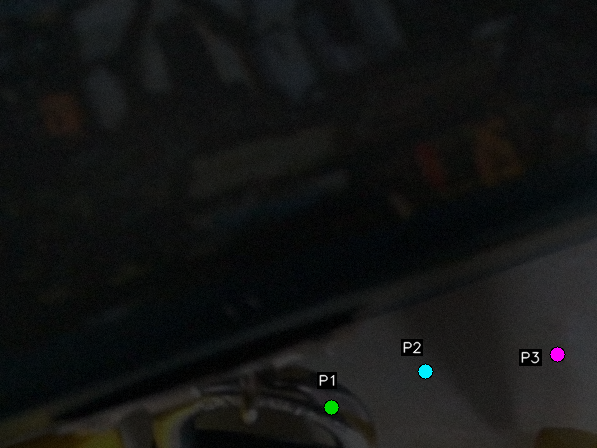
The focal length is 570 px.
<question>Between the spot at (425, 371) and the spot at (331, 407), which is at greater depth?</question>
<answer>the spot at (425, 371)</answer>
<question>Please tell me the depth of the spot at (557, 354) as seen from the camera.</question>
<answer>9.9 cm</answer>
